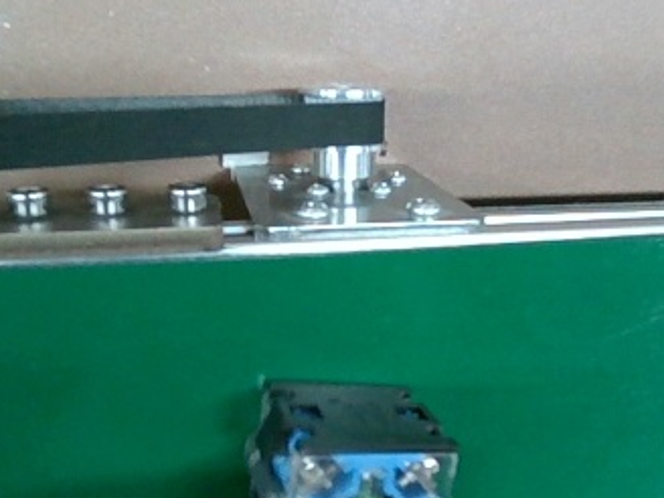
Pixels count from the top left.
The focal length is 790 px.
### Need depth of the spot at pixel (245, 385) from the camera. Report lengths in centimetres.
Somewhere near 16.3 centimetres.

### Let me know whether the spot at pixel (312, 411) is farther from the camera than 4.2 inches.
Yes.

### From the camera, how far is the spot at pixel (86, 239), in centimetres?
I'd say 15.1 centimetres.

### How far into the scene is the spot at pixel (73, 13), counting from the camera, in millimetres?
The depth is 200 millimetres.

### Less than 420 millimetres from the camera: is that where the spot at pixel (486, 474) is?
Yes.

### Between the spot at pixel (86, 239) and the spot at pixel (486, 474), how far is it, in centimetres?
The distance is about 10.3 centimetres.

